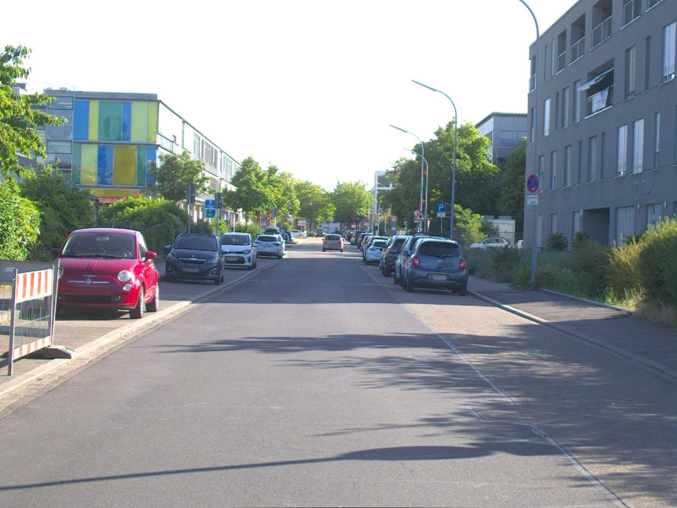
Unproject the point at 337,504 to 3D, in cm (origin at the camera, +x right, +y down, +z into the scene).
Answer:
(0, 141, 820)

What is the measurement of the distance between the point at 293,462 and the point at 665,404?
5827 millimetres

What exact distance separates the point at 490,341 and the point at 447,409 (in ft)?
28.5

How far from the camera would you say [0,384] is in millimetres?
13850

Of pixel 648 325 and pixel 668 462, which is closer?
pixel 668 462

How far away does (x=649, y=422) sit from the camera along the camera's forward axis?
12.6m

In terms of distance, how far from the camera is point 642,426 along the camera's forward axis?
1220cm

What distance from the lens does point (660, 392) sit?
15340 mm

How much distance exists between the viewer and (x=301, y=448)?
10.3 meters

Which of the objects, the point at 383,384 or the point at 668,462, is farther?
the point at 383,384

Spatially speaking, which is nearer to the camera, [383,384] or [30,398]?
[30,398]

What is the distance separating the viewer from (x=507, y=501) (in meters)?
8.47

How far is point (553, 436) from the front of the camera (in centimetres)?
1135

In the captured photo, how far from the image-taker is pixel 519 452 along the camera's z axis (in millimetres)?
10403

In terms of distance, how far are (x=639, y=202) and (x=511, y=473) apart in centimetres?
6058

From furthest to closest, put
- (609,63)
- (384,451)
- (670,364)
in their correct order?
(609,63), (670,364), (384,451)

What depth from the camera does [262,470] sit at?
934cm

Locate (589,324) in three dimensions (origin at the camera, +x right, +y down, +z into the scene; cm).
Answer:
(462, 130, 2667)

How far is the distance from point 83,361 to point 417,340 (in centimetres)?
597

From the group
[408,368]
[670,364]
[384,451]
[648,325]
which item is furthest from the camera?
[648,325]

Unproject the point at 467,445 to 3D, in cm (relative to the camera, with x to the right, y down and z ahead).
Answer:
(95, 139, 1060)

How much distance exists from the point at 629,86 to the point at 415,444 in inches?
2514

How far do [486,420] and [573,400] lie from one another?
7.17ft
